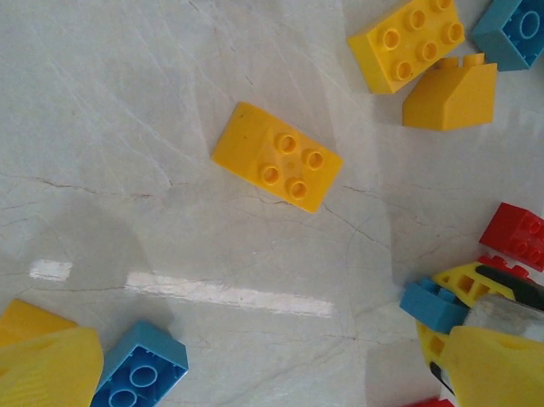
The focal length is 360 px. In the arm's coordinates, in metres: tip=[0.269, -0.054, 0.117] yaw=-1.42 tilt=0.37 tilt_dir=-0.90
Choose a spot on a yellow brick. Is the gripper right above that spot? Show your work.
Yellow brick: pixel (260, 147)
Spot straight below the gripper: (208, 229)
Offset right in the image ≈ 0.022 m
Offset up in the image ≈ 0.043 m
Image right, in the arm's axes = (cos(yaw), sin(yaw)) = (cos(-1.42), sin(-1.42)) = (0.150, -0.989)
Image up, in the arm's axes = (-sin(yaw), cos(yaw)) = (0.989, 0.150)
Move = offset right × image right + offset up × image up = 0.022 × (0.150, -0.989) + 0.043 × (0.989, 0.150) = (0.046, -0.015) m
Target = tip + move = (0.269, -0.054) + (0.046, -0.015) = (0.315, -0.069) m
Distance to move = √(0.046² + (-0.015)²) = 0.048 m
Lined up (within 0.02 m)? 0.048 ≥ 0.02, so no
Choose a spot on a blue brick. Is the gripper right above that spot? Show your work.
Blue brick: pixel (145, 364)
Spot straight below the gripper: (208, 229)
Offset right in the image ≈ -0.037 m
Offset up in the image ≈ -0.059 m
Image right, in the arm's axes = (cos(yaw), sin(yaw)) = (cos(-1.42), sin(-1.42)) = (0.150, -0.989)
Image up, in the arm's axes = (-sin(yaw), cos(yaw)) = (0.989, 0.150)
Move = offset right × image right + offset up × image up = -0.037 × (0.150, -0.989) + (-0.059) × (0.989, 0.150) = (-0.064, 0.028) m
Target = tip + move = (0.269, -0.054) + (-0.064, 0.028) = (0.205, -0.026) m
Distance to move = √((-0.064)² + 0.028²) = 0.070 m
Lined up (within 0.02 m)? 0.070 ≥ 0.02, so no
